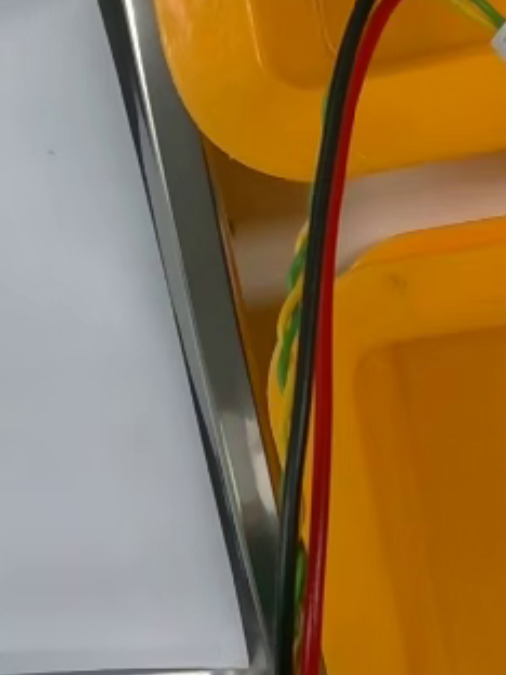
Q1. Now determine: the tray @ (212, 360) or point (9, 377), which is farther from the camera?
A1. point (9, 377)

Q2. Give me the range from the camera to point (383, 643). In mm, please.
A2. 170 millimetres

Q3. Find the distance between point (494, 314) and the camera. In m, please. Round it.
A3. 0.15 metres

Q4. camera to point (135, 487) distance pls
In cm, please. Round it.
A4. 25 centimetres

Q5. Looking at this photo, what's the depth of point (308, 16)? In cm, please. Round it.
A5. 19 centimetres

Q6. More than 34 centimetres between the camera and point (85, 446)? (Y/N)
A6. N

